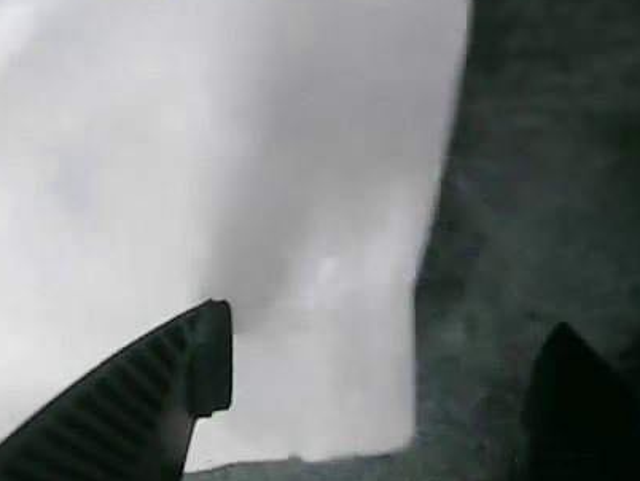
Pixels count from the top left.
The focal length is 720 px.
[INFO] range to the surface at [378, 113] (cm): 13.9
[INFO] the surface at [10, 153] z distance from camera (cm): 14.2
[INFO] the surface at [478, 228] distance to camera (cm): 15.3
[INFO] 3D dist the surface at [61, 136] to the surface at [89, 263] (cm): 3.1
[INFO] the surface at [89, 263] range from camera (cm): 15.6
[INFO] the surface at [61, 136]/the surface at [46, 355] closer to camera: surface at [61, 136]
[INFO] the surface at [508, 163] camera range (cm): 14.5
